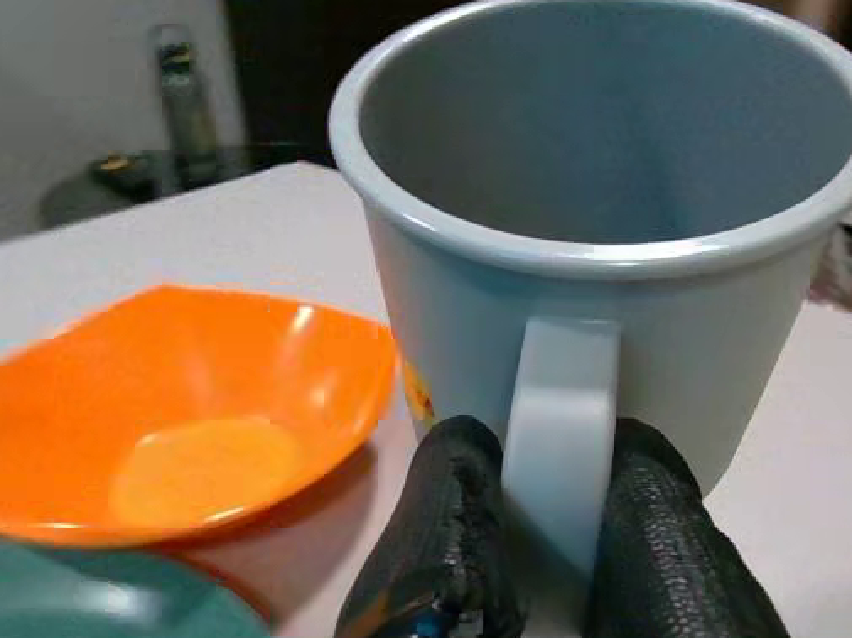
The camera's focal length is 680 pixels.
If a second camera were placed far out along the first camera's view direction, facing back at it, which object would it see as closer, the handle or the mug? the mug
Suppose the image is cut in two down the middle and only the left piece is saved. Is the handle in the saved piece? no
